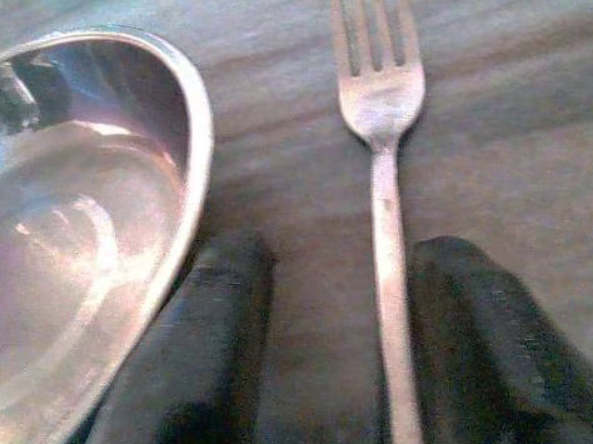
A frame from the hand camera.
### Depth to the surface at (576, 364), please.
6.7 centimeters

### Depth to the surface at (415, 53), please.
13.6 centimeters

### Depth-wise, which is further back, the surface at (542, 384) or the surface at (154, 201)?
the surface at (154, 201)

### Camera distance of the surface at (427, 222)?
10.7 centimeters

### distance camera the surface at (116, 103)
15.1 centimeters

